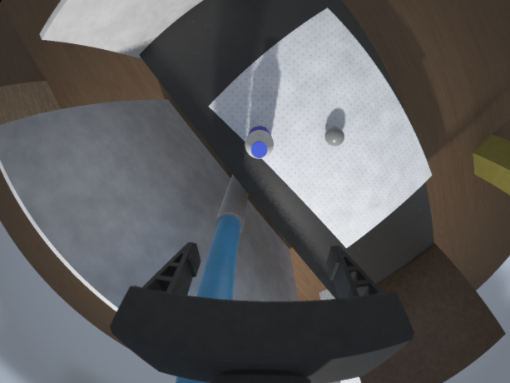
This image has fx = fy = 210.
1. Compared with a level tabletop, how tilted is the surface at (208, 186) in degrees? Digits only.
90
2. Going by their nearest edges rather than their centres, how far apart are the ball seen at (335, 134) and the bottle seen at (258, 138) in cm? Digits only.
14
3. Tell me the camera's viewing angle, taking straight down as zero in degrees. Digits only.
24
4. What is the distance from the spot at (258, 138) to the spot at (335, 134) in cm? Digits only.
21
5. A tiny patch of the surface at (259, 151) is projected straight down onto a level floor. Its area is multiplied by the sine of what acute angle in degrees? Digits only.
90
